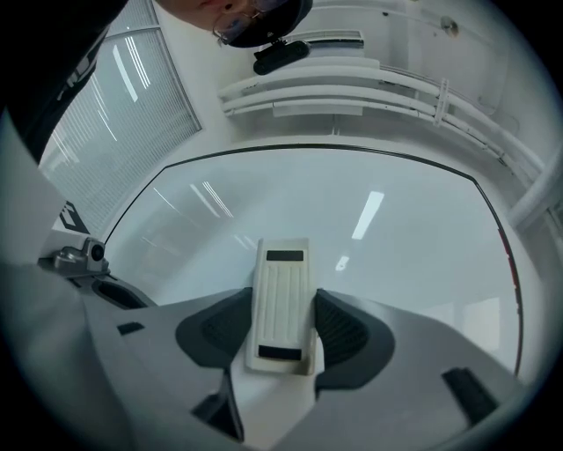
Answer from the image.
Looking at this photo, is the eraser near (281, 283) or the whiteboard near (397, 237) farther from where the picture was taken?
The whiteboard is further away.
Estimate the camera's range to point (215, 123). Roughly is fine.
1119 millimeters.
Please report the distance between the lens and point (310, 175). Roughly is fine.
The camera is 239 millimeters from point (310, 175).
From where this photo was taken, how far away is point (182, 203)? Roughly is fine.
Somewhere near 279 millimeters.
Depth comparison between point (259, 323) and point (339, 183): which is farther?
The more distant is point (339, 183).
